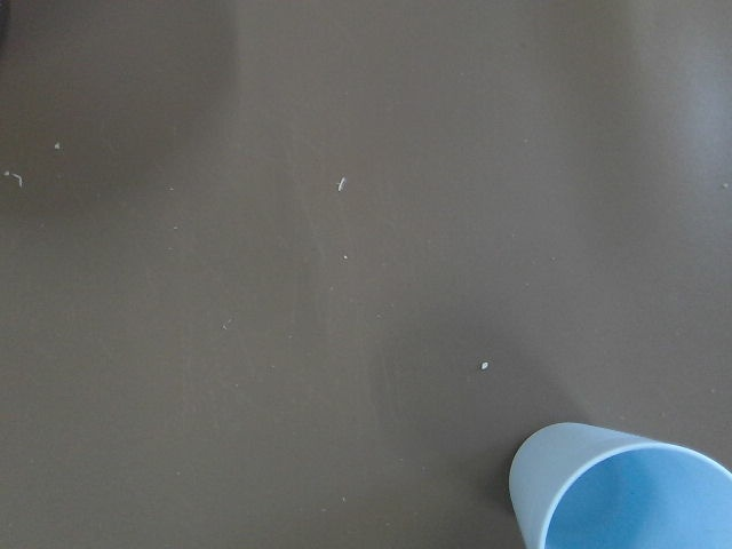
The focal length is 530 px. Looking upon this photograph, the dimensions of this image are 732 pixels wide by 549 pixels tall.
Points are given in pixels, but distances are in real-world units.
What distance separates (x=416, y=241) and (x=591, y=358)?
0.10 metres

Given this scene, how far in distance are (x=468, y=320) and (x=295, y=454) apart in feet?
0.35

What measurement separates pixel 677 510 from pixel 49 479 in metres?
0.29

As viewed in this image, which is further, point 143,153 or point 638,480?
point 143,153

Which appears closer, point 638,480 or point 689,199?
point 638,480

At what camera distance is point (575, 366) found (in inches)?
10.14

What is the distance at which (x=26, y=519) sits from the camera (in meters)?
0.26

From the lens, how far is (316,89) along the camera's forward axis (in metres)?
0.27

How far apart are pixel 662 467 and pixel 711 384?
63 mm

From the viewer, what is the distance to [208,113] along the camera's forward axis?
0.27m

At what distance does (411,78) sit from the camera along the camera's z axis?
268mm

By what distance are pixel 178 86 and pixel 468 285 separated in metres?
0.18

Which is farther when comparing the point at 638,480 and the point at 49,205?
the point at 49,205

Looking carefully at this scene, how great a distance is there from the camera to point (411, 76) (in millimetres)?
268

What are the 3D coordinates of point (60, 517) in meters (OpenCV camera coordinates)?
(-0.148, 0.116, 0.256)

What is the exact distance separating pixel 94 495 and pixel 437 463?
0.17 metres

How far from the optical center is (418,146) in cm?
26.6

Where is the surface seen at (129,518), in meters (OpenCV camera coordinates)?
(-0.114, 0.116, 0.256)

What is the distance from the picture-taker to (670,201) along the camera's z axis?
0.26m

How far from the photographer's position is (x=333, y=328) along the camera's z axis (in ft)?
0.85

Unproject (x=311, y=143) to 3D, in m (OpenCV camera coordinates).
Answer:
(-0.028, -0.067, 0.267)
